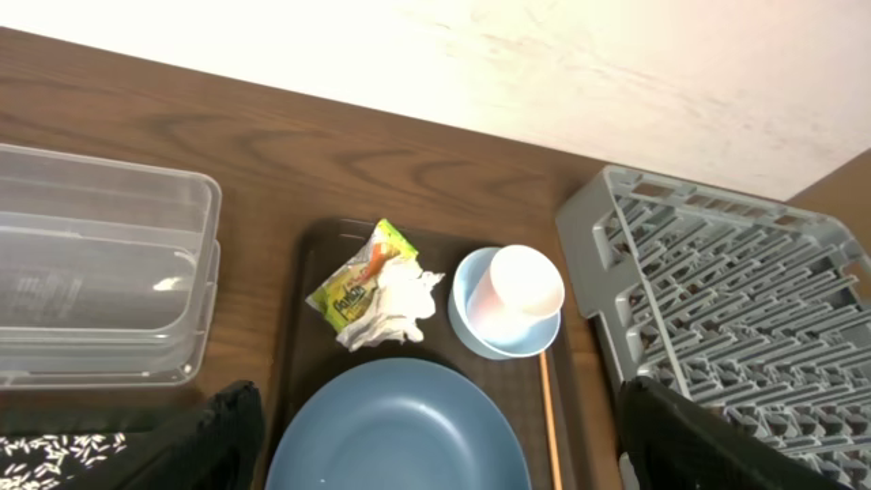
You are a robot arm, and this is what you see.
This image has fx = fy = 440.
**Scanning the image column by column from left to right, which do you reach first, the white tissue near (403, 304) or the wooden stick near (546, 374)?**
the white tissue

**Which way would a fan aimed from the wooden stick near (546, 374) at the white tissue near (403, 304) push the air, left or right as seen by the camera?**
left

